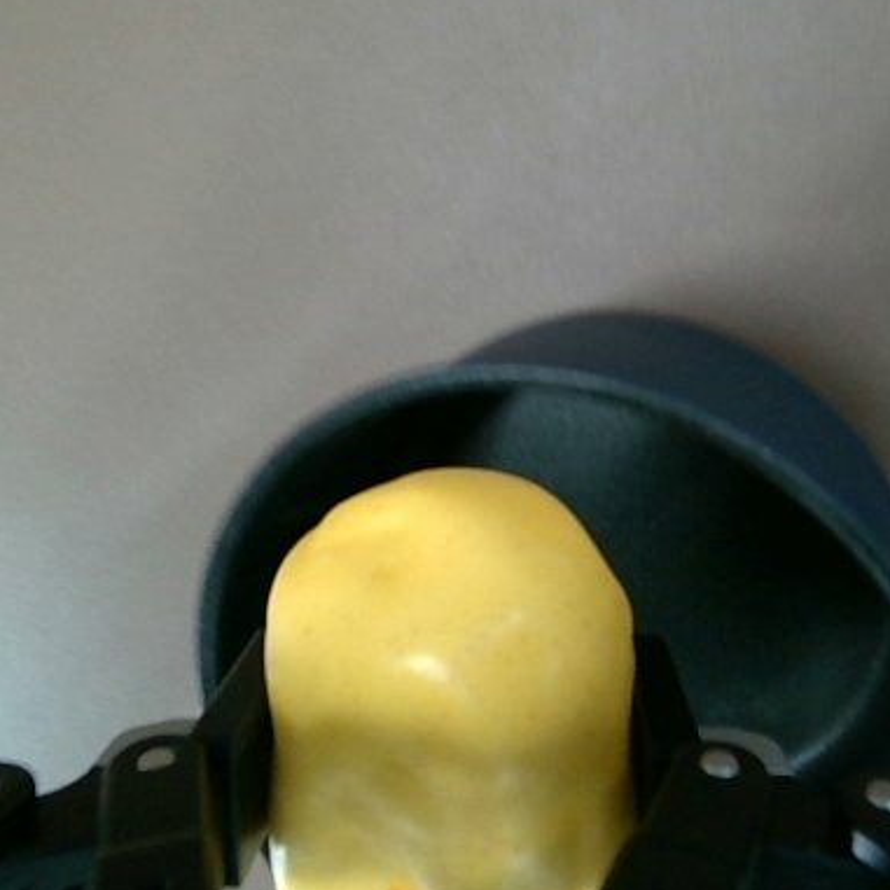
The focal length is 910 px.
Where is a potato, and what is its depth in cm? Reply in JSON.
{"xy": [447, 683], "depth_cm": 11.4}
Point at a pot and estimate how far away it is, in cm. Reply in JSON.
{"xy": [802, 552], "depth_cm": 23.7}
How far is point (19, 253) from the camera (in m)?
0.314
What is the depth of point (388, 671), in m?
0.116
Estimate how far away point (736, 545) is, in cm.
24.2
